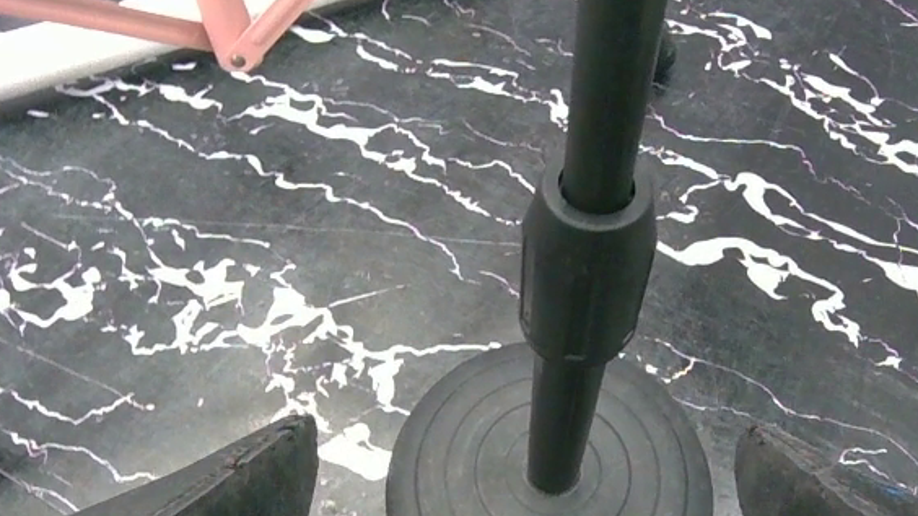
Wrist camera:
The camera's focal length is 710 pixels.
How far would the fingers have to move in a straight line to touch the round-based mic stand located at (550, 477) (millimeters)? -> About 65 mm straight-line.
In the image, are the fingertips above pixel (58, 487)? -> Yes.
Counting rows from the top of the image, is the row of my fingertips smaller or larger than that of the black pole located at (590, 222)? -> The row number is larger for the fingertips.
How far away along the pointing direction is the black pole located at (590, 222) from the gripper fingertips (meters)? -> 0.005 m or so.
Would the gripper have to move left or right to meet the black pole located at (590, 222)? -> Pretty sure it's right.
